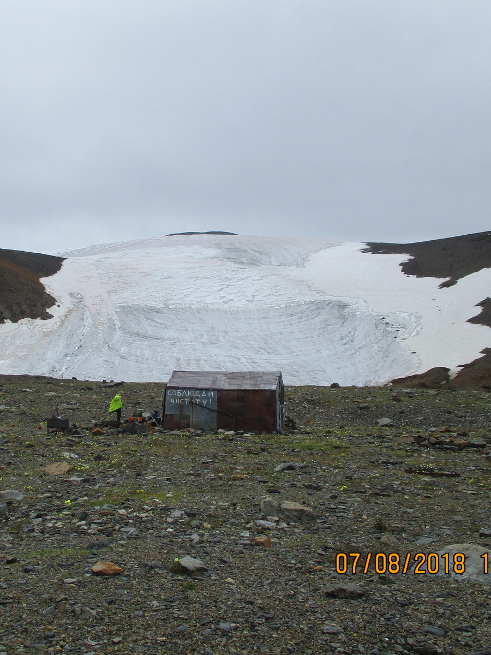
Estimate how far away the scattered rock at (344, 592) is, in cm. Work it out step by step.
Endpoints: (324, 592), (364, 592)
True size ≈ 39.2 cm
Apparent size = 364 - 324 = 40 px
Focal length ≈ 580 px
Depth = focal length × true size / apparent size = 580 × 39.2 / 40 = 568.4 cm
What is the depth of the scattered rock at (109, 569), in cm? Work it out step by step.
Endpoints: (90, 569), (124, 569)
True size ≈ 35.9 cm
Apparent size = 124 - 90 = 34 px
Depth = focal length × true size / apparent size = 580 × 35.9 / 34 = 612.4 cm
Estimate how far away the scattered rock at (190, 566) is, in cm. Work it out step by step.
Endpoints: (178, 565), (205, 565)
True size ≈ 29.6 cm
Apparent size = 205 - 178 = 27 px
Depth = focal length × true size / apparent size = 580 × 29.6 / 27 = 635.9 cm
